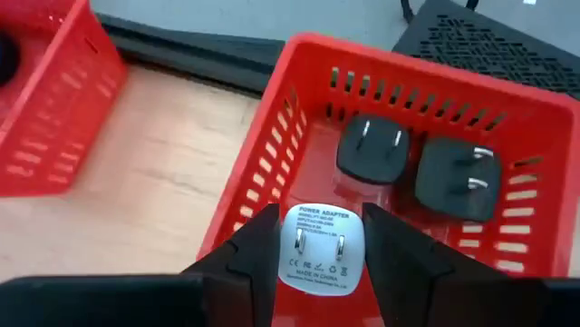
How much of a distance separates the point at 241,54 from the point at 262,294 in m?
0.134

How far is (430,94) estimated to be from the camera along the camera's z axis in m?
0.119

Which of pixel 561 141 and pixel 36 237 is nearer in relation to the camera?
pixel 561 141

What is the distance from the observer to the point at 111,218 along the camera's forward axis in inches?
6.55

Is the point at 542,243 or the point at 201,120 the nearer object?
the point at 542,243

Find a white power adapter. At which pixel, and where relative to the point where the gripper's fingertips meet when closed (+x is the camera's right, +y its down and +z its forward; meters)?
(319,247), offset (-0.002, 0.007, -0.018)

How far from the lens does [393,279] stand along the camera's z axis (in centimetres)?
7.7

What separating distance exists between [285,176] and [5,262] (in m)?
0.168

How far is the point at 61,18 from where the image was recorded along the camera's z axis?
15.9 cm

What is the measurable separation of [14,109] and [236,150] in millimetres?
98

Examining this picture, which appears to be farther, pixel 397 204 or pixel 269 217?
pixel 397 204

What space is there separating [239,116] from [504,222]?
13.9 cm

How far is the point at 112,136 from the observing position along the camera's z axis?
180mm

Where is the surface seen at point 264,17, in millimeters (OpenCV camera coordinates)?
(-18, -95, 188)

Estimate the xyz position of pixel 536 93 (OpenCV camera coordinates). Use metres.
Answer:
(0.088, -0.026, 0.104)

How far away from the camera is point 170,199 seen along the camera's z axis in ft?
0.543

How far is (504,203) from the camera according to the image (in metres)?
0.117

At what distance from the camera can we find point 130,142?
17.8 centimetres
